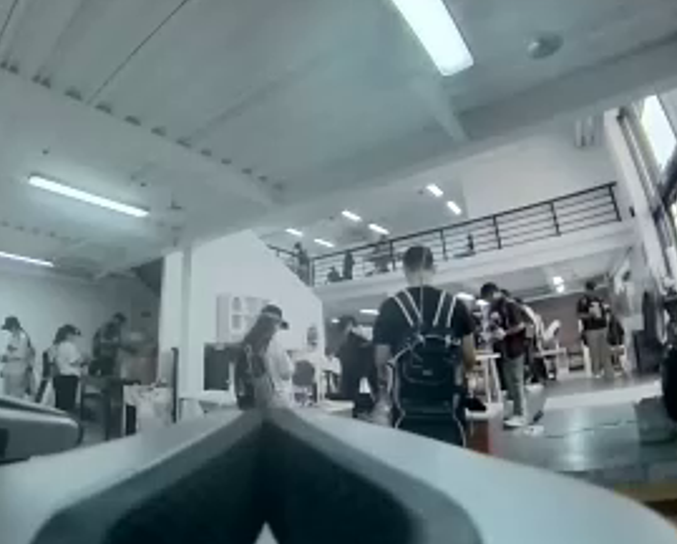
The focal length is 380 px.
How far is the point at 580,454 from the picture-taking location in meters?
2.67

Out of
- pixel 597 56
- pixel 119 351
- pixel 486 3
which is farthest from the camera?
pixel 119 351

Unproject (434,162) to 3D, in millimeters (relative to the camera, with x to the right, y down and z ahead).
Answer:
(820, -899, 3109)

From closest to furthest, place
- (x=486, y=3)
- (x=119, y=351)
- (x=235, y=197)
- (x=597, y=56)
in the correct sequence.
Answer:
(x=486, y=3)
(x=597, y=56)
(x=235, y=197)
(x=119, y=351)

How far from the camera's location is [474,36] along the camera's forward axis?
2.04 meters

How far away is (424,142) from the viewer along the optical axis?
121.13 inches

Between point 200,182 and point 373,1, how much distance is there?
251.4 cm

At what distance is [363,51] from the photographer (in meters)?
2.10

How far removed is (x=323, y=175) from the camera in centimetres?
358.8

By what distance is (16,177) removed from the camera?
2.97m

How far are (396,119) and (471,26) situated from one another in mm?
1004

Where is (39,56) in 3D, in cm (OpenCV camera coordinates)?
(-181.5, -130.6, 163.9)

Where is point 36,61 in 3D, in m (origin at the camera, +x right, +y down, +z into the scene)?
(-1.865, -1.297, 1.673)

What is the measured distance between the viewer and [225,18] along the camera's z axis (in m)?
1.71

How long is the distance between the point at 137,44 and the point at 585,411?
546.9 cm

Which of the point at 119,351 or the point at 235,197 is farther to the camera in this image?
the point at 119,351

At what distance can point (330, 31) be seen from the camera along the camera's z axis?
1910mm

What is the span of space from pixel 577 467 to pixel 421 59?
112.60 inches

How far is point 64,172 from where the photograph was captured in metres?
3.03

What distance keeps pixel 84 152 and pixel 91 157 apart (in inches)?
3.63

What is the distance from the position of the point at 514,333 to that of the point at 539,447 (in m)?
1.52

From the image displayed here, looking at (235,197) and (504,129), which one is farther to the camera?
(235,197)
